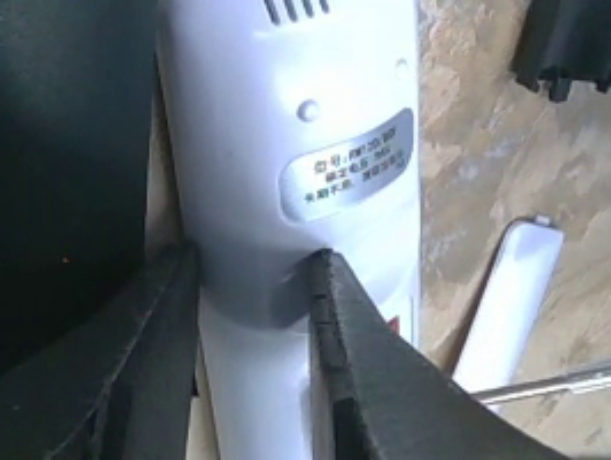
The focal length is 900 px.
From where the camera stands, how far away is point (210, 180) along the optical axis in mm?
134

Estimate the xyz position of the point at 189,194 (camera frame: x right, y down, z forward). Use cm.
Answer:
(-1.8, -0.6, 13.9)

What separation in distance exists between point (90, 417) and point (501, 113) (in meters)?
0.14

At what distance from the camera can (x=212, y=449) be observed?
0.18m

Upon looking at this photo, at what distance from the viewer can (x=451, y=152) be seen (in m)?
0.19

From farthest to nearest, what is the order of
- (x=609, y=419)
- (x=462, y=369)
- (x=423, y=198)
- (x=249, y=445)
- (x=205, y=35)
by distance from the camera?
1. (x=609, y=419)
2. (x=462, y=369)
3. (x=423, y=198)
4. (x=249, y=445)
5. (x=205, y=35)

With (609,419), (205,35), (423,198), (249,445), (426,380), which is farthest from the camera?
(609,419)

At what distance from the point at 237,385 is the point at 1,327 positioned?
0.165ft

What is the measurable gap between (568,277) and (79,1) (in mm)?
184

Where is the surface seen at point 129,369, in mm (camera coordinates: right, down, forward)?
(-19, 14, 97)

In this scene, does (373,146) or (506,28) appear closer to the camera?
(373,146)

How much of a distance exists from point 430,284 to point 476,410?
12.3 cm

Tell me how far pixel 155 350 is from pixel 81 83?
0.03 m

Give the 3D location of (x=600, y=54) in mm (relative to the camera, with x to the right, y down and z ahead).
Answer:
(69, -41, 205)

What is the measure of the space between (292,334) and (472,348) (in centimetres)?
8.6

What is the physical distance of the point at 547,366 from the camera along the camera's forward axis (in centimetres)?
27.1

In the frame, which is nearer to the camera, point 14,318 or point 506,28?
point 14,318

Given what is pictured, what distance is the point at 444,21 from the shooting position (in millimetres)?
170

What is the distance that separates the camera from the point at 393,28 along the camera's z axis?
0.13m

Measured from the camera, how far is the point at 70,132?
11.4 cm

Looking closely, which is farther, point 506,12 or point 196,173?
point 506,12

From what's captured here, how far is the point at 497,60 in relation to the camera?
0.19 m

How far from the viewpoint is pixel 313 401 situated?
136 millimetres
